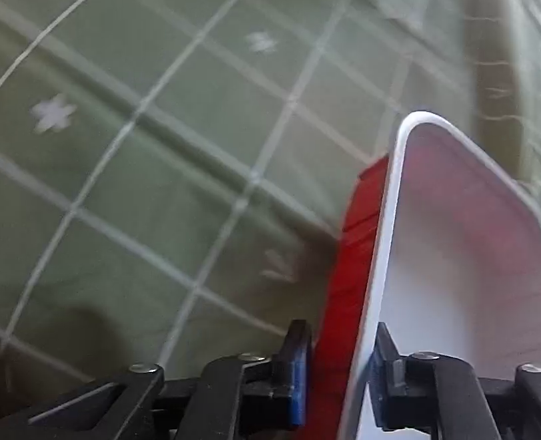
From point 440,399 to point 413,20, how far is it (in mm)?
288

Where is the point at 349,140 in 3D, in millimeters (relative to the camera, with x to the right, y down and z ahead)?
(37, -37, 230)

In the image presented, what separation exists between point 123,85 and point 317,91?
3.75 inches

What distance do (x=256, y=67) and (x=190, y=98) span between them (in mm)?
42

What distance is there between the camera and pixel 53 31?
17.3cm

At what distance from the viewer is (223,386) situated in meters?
0.091

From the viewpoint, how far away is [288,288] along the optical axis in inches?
7.28

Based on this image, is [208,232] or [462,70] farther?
[462,70]

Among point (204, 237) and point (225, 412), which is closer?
point (225, 412)

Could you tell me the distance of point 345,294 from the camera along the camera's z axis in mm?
143

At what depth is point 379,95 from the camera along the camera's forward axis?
25.6cm

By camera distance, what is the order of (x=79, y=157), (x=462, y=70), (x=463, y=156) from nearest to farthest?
(x=79, y=157) → (x=463, y=156) → (x=462, y=70)

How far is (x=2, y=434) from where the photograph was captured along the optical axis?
69 mm

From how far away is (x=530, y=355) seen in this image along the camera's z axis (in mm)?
186

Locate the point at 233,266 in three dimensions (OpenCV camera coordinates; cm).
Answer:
(-1.3, 1.7, 17.7)

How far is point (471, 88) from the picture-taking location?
1.000 feet

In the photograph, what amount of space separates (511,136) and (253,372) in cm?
24.9

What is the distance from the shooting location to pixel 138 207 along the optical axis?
0.168 metres

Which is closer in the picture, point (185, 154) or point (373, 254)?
point (373, 254)

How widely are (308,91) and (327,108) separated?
0.012 meters

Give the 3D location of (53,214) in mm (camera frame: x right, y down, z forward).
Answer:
(-73, -2, 155)

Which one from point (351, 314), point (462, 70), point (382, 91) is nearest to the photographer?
point (351, 314)

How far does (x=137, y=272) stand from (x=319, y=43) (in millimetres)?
157
